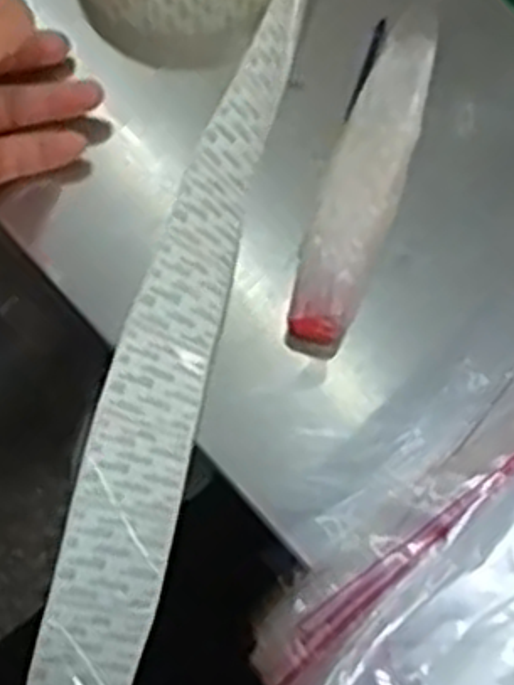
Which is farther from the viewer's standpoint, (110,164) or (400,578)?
(110,164)

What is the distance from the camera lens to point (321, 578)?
0.436 meters

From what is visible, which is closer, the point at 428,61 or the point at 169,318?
the point at 169,318

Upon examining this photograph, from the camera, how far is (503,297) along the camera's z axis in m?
0.474

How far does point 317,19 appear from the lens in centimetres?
51.7

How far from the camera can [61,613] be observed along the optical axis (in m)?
0.394

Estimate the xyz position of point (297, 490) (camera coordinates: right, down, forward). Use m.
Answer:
(0.016, 0.061, 0.453)

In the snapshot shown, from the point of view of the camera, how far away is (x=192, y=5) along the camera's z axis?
0.491 metres

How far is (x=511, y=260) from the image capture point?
1.575 feet

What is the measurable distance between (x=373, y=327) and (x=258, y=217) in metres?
0.069

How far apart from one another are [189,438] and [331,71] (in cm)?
18.4

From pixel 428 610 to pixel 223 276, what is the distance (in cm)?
15.8

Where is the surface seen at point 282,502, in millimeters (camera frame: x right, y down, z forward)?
(10, 65, 451)

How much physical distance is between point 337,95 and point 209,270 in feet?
0.345

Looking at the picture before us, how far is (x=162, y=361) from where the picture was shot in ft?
1.456

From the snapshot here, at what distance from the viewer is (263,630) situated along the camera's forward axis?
436 mm

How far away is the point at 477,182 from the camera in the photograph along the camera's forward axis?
0.493 meters

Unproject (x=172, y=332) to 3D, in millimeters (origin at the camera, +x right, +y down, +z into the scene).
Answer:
(-34, -4, 448)

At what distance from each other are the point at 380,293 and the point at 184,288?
8.7 centimetres

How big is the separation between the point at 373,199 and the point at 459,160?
0.166 ft
